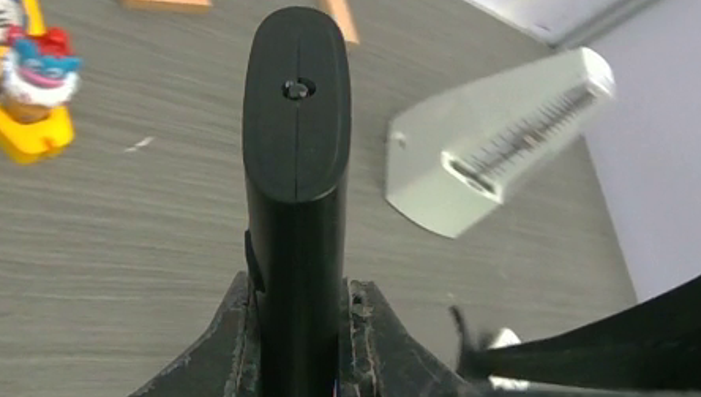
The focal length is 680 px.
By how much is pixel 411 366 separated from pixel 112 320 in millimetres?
343

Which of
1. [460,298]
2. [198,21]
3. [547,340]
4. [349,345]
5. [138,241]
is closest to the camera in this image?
[349,345]

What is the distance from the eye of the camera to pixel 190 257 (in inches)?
17.83

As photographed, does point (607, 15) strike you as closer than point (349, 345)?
No

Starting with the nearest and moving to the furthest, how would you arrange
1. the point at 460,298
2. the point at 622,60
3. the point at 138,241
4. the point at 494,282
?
the point at 138,241
the point at 460,298
the point at 494,282
the point at 622,60

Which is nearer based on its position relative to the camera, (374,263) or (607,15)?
(374,263)

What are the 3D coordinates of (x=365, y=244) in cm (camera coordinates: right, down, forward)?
(1.2, 3.9, 57.3)

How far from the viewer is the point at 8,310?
14.21 inches

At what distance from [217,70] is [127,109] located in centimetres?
9.8

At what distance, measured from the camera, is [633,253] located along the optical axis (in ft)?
2.99

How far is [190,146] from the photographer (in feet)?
1.61

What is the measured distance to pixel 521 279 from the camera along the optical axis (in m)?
0.71

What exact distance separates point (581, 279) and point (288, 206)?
770 millimetres

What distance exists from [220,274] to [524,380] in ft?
0.78

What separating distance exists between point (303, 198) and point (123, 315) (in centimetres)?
35.2

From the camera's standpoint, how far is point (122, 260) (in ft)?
1.37

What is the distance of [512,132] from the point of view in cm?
56.5

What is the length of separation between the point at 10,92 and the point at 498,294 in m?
0.47

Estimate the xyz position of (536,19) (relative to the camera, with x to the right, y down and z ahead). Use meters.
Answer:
(0.268, -0.258, 0.999)

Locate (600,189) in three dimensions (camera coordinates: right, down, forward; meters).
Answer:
(0.338, -0.012, 0.934)

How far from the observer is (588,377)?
11.14 inches

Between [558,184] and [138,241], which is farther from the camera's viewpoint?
[558,184]

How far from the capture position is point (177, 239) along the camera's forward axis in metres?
0.45
